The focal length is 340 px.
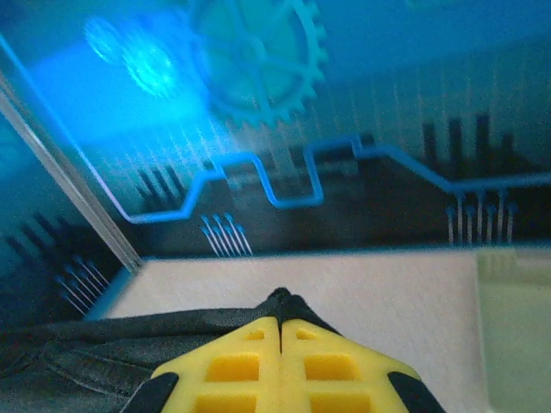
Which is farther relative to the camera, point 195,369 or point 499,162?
point 499,162

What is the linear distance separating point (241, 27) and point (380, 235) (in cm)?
52.8

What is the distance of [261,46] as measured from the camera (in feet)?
1.954

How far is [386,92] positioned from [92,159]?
0.737m

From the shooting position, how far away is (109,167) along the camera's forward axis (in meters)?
0.878

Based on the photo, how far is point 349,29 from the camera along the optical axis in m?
0.545

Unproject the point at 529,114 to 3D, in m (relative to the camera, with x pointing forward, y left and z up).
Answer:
(0.552, -0.418, 0.158)

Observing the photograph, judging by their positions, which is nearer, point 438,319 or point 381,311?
point 438,319

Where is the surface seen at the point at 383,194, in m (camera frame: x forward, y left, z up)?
(0.719, -0.228, 0.034)

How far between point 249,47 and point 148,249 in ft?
2.335

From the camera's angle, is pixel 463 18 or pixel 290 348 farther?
pixel 463 18

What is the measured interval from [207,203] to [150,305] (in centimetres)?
31.0

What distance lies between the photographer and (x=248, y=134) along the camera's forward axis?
0.714m

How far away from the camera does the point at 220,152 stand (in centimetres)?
76.0

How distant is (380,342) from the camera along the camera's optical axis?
0.613m

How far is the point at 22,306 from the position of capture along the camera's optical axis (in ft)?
2.608

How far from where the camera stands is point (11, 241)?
2.586ft

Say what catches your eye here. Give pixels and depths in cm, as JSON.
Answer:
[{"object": "pale yellow-green basket", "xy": [516, 336], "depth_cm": 54.5}]
